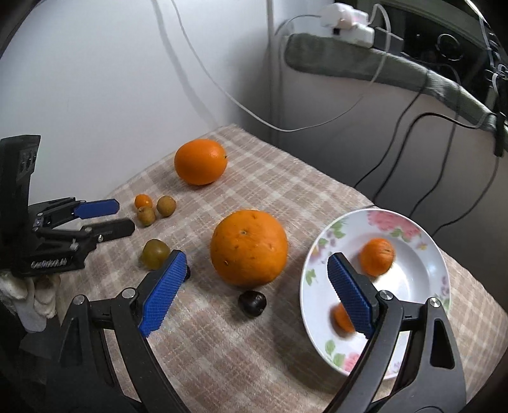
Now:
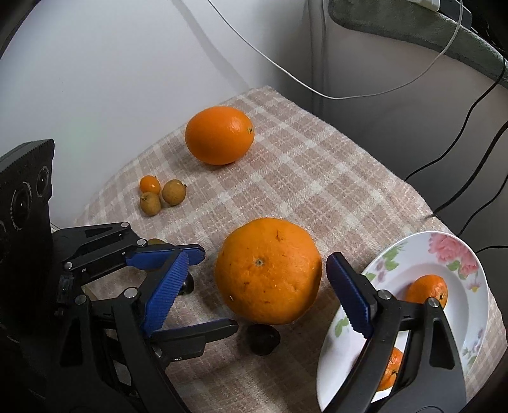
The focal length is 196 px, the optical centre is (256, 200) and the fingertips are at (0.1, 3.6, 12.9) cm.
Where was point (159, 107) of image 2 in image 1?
[147, 139]
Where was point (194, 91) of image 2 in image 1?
[176, 126]
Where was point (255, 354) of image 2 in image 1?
[247, 321]
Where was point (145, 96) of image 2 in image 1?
[137, 129]
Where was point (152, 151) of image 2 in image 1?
[140, 177]
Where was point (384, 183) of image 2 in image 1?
[328, 187]
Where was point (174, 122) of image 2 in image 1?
[158, 152]
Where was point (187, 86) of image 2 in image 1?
[171, 122]
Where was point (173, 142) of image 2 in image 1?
[159, 169]
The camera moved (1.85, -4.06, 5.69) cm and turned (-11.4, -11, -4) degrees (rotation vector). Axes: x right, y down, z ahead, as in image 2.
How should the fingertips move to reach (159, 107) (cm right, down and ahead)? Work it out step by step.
Same point in image 1: (147, 139)
Lens distortion: significant, but it mostly cancels in the depth
With the camera's turn undone = (147, 139) rotated by (11.4, 11, 4) degrees = (191, 94)
Shift in x = 191 - 159 = 32 px
Pixels from centre = 191 - 256 = -65 px
Depth = (focal length × move right - pixels from centre × move ahead) / shift = (196 × 1.85 - (-65) × 5.69) / 32 = (362.6 - (-369.85)) / 32 = 732.45 / 32 = 22.9 cm
Right of the camera ≈ -13.8 cm
Down from the camera ≈ -13.3 cm
From the fingertips = (right, down, depth) - fingertips = (-13.8, -13.3, 22.9) - (0.1, 3.6, 12.9) = (-13.9, -16.9, 10.0) cm
Would the fingertips close on that exact spot? no
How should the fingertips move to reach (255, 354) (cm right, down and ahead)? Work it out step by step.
Same point in image 1: (247, 321)
Lens distortion: too large to triangulate
Estimated depth ≈ 11.0 cm
Right of the camera ≈ -0.1 cm
Down from the camera ≈ 11.2 cm
From the fingertips = (right, down, depth) - fingertips = (-0.1, 11.2, 11.0) - (0.1, 3.6, 12.9) = (-0.2, 7.6, -1.9) cm
Would the fingertips close on that exact spot? no
